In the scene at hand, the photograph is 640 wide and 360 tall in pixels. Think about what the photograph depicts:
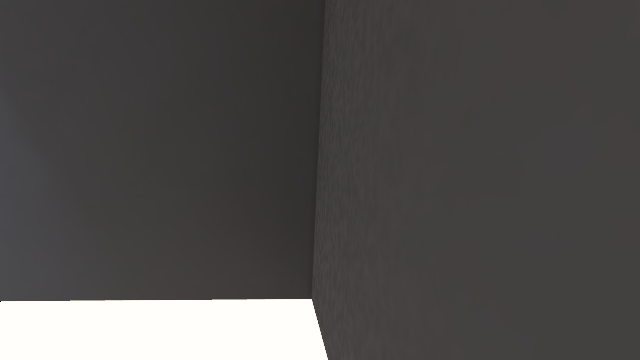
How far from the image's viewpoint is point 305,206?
2.001 metres

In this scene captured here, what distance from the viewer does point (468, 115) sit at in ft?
1.393

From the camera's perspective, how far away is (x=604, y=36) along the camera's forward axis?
0.818ft

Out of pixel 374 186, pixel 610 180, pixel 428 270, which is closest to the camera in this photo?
pixel 610 180

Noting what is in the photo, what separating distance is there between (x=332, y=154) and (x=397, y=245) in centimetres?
86.9

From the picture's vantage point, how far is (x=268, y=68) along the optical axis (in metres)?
1.950

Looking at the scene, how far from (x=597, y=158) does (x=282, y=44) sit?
6.384 feet

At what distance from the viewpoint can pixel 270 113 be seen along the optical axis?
6.425 ft

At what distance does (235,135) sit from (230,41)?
1.854 feet

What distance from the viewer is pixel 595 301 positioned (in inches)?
9.74

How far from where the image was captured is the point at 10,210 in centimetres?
178.1

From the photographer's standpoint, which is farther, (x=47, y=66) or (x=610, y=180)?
(x=47, y=66)

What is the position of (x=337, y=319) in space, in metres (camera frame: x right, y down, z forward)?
(0.066, 0.529, 1.205)

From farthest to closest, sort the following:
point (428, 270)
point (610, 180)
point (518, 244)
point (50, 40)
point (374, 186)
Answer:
point (50, 40) → point (374, 186) → point (428, 270) → point (518, 244) → point (610, 180)

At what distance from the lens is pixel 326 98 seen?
1.746 m

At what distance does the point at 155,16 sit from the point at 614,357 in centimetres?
228.1

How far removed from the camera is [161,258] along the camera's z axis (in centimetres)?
189.4

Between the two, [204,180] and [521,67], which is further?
[204,180]

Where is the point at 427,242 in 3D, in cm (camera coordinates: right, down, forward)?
(17.7, 10.3, 52.3)

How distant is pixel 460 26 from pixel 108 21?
2088 millimetres

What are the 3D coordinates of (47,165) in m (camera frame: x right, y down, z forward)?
(-1.543, -0.082, 1.800)

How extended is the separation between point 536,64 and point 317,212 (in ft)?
5.400

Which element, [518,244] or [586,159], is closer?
[586,159]
